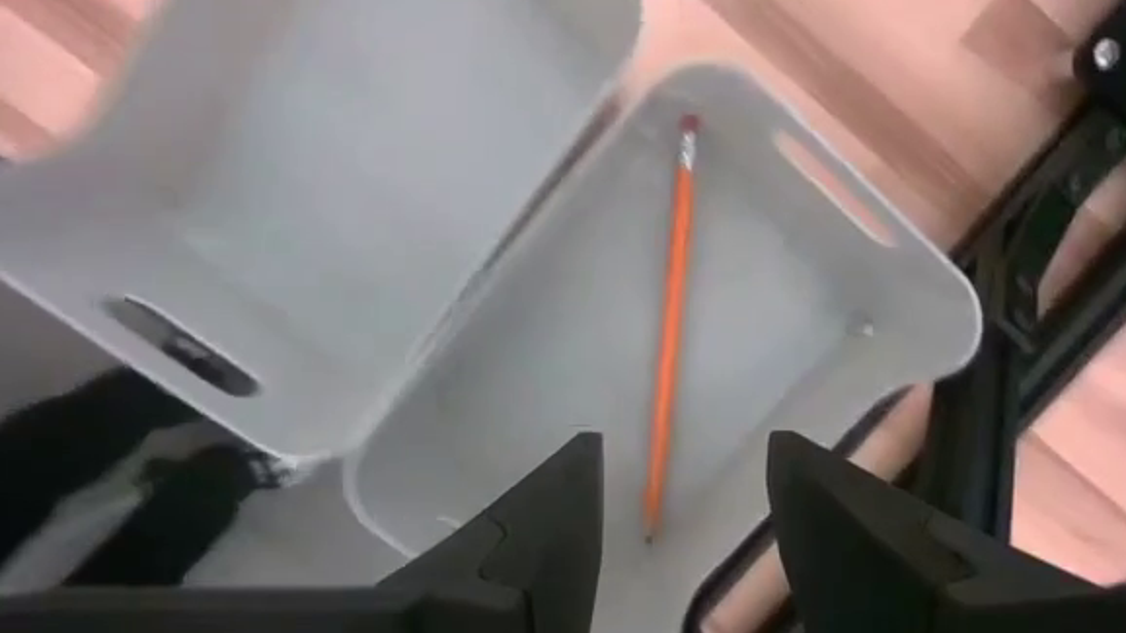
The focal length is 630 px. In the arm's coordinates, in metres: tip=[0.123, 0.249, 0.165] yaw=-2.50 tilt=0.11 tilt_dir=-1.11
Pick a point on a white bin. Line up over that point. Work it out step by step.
White bin: pixel (875, 283)
Spot straight below the gripper: (642, 287)
Error right in the picture ≈ 0.098 m
Error up in the picture ≈ 0.004 m
Picture right, in the arm's axes = (cos(yaw), sin(yaw)) = (cos(-2.50), sin(-2.50)) = (-0.801, -0.598)
Picture up, in the arm's axes = (-sin(yaw), cos(yaw)) = (0.598, -0.801)
Move = error right × picture right + error up × picture up = 0.098 × (-0.801, -0.598) + 0.004 × (0.598, -0.801) = (-0.076, -0.062) m
Goal = tip + move = (0.123, 0.249) + (-0.076, -0.062) = (0.047, 0.187) m
Length of the move = √((-0.076)² + (-0.062)²) = 0.098 m
Lined up before moving (within 0.02 m)? 0.098 ≥ 0.02, so no
